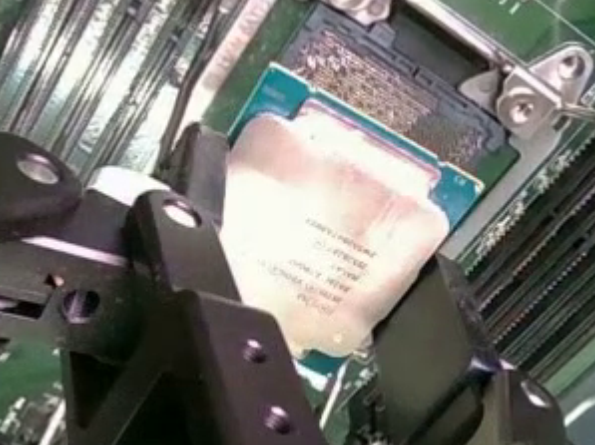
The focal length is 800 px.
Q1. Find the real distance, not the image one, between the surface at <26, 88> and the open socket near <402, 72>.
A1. 3.2 inches

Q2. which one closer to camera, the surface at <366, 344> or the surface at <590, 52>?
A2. The surface at <590, 52>

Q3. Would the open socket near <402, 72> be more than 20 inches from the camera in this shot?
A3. No

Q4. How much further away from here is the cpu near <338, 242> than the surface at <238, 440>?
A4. 3.0 inches

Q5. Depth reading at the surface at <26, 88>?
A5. 6.9 inches

